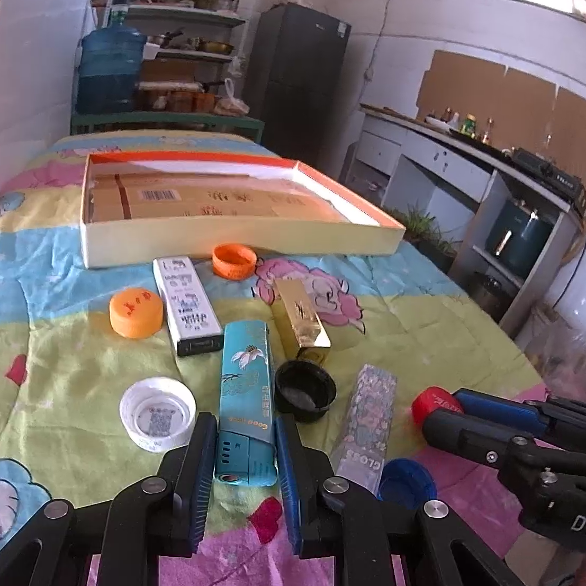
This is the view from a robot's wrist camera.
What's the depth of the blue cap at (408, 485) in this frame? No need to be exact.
123 millimetres
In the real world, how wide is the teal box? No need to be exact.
21 millimetres
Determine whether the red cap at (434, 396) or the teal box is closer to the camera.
The teal box
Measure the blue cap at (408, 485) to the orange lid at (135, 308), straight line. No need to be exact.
159 millimetres
